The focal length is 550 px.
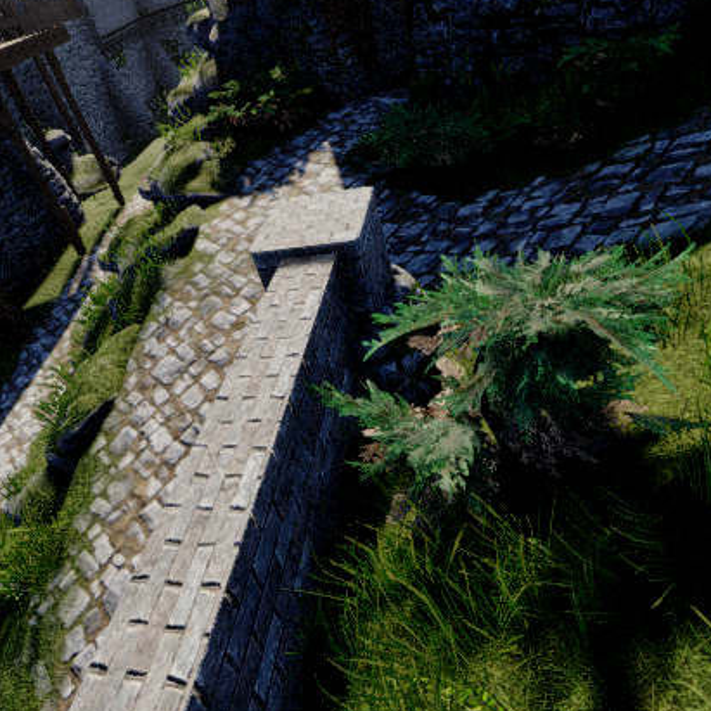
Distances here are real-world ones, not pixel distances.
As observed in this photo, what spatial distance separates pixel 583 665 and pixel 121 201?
2011 cm

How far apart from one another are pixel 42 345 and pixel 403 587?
12541 mm

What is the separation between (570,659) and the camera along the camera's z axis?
2.43 m

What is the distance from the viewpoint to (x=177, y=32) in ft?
126

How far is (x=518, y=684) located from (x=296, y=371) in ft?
6.28

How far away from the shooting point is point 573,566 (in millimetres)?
2554

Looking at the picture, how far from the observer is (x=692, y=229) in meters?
4.40

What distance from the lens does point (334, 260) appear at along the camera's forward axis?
447cm

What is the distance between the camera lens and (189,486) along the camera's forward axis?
3.04 metres

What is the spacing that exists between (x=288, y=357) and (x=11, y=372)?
11472mm

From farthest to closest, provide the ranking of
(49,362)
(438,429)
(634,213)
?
(49,362)
(634,213)
(438,429)

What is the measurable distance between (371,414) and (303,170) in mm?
8605

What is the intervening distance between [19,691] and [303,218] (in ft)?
18.6

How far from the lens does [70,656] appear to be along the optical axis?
20.0 feet

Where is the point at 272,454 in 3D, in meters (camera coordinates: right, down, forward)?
(-0.47, 0.52, 3.13)

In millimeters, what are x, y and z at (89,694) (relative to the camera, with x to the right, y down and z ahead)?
(-1082, 1340, 2369)

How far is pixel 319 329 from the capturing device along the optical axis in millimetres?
4002

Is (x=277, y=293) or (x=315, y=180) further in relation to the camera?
(x=315, y=180)

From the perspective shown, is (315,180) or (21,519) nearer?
(21,519)

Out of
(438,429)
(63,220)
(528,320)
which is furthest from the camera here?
(63,220)

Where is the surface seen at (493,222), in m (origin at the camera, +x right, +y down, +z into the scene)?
(1.68, -1.67, 6.75)

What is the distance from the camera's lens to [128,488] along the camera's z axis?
7118 mm

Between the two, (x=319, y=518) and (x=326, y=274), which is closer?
(x=319, y=518)
